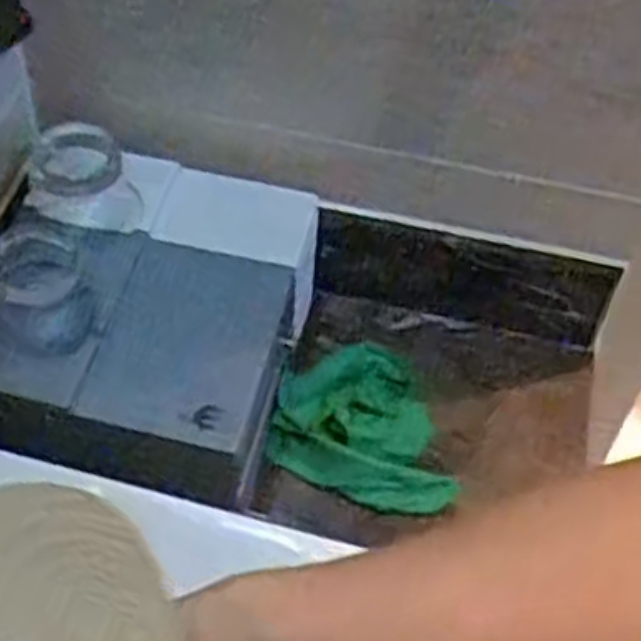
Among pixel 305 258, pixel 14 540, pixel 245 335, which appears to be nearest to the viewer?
pixel 14 540

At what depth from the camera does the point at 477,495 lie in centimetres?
83.6

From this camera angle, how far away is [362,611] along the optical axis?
0.407 m

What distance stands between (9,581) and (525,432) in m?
0.612

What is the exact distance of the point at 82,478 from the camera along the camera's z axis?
0.673 meters

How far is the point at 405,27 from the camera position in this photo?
2.415ft

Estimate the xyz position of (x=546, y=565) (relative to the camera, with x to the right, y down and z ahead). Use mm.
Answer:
(87, 94, 416)

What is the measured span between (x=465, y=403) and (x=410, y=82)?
273 millimetres

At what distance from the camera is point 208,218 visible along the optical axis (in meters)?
0.859

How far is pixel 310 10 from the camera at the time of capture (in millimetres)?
740

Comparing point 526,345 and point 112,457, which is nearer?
point 112,457

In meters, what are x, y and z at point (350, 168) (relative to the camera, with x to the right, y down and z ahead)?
(0.024, -0.120, 0.827)

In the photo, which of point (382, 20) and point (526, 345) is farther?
point (526, 345)

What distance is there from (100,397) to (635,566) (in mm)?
394

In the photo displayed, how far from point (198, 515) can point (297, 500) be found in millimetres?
172

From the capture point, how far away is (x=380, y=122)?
2.691 ft

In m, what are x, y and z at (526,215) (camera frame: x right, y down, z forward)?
(0.164, -0.084, 0.842)

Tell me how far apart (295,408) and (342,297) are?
13.1cm

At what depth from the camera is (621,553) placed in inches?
16.27

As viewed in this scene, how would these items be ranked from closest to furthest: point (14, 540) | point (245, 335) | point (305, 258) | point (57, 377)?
1. point (14, 540)
2. point (57, 377)
3. point (245, 335)
4. point (305, 258)

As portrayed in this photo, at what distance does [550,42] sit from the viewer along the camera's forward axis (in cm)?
74.4

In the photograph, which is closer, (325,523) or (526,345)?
(325,523)

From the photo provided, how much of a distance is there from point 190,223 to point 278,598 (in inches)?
19.45
